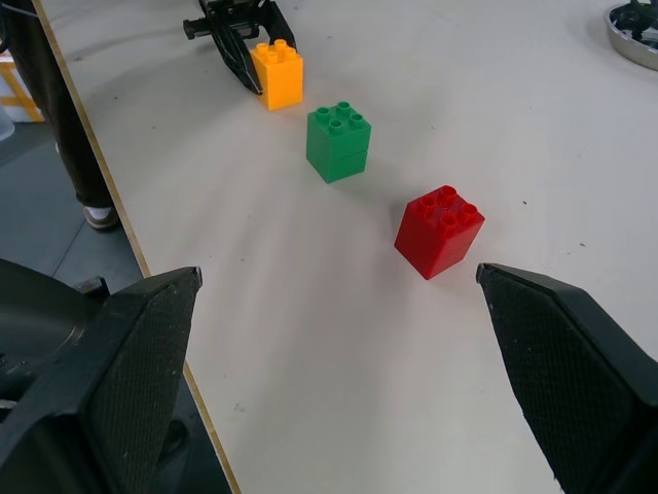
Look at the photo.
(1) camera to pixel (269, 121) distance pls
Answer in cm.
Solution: 32.1 centimetres
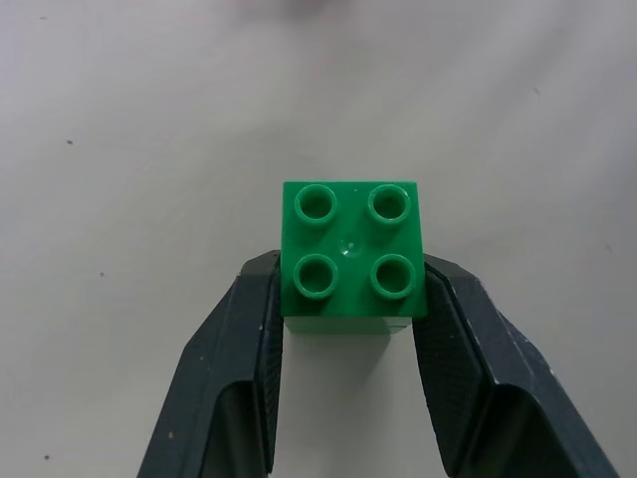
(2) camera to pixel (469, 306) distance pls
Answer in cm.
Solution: 7.1 centimetres
